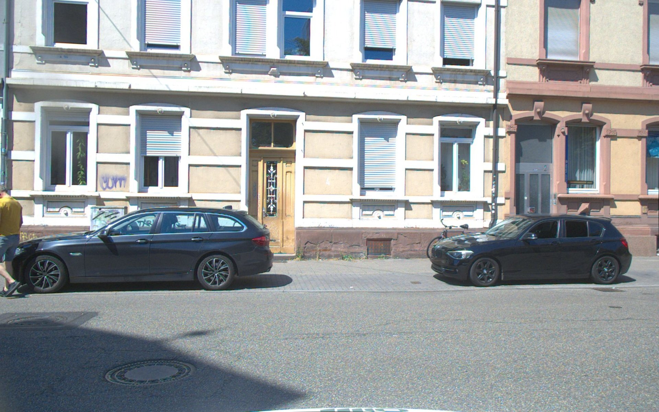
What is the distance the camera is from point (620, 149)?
1680cm

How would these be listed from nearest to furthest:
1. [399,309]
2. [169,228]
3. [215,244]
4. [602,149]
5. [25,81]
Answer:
1. [399,309]
2. [215,244]
3. [169,228]
4. [25,81]
5. [602,149]

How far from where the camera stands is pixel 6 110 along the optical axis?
14143 millimetres

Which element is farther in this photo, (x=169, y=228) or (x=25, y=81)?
(x=25, y=81)

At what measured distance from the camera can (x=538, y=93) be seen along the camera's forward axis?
16.2 m

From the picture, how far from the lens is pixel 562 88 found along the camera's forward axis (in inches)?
648

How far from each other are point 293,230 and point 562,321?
933cm

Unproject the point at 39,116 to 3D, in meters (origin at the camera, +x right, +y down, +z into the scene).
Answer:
(-7.65, -2.12, 14.36)

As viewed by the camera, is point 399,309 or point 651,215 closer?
point 399,309

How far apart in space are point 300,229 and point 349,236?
1369 mm

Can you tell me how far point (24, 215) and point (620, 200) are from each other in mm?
15764

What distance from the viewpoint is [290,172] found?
1561 cm

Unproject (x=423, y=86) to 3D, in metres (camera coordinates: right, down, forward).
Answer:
(2.53, -3.18, 15.90)

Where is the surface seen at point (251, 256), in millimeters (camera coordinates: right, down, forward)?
(-1567, 961, 10422)

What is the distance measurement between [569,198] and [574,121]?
2.22m

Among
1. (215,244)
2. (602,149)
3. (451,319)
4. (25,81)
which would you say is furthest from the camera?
(602,149)

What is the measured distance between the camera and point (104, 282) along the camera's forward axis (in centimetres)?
1000

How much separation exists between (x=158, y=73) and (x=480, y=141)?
919 centimetres

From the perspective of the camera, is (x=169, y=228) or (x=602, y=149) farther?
(x=602, y=149)

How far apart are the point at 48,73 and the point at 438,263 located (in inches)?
429

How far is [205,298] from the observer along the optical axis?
9392 mm

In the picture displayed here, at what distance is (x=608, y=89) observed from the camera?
54.8 ft

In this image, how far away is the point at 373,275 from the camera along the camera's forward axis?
482 inches
